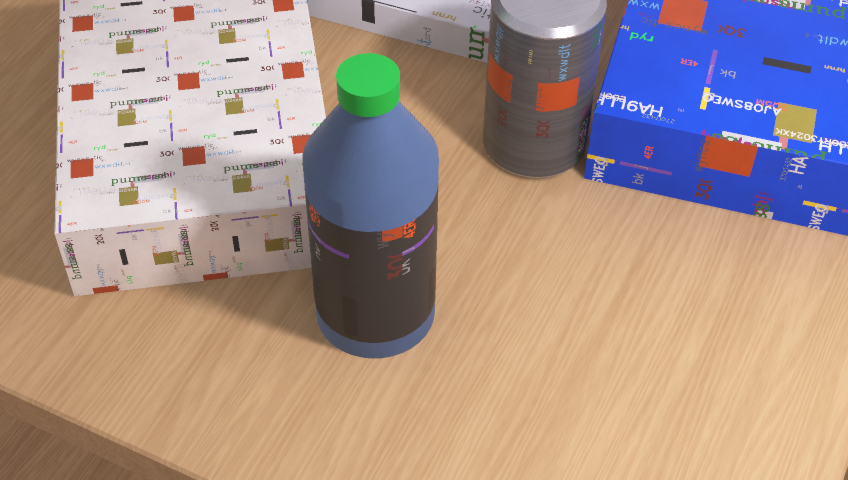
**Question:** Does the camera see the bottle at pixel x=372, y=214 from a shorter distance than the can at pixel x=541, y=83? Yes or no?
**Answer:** Yes

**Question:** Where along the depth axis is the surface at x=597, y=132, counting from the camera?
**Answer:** Approx. 794 millimetres

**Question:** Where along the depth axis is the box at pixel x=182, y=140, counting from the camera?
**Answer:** Approx. 766 millimetres

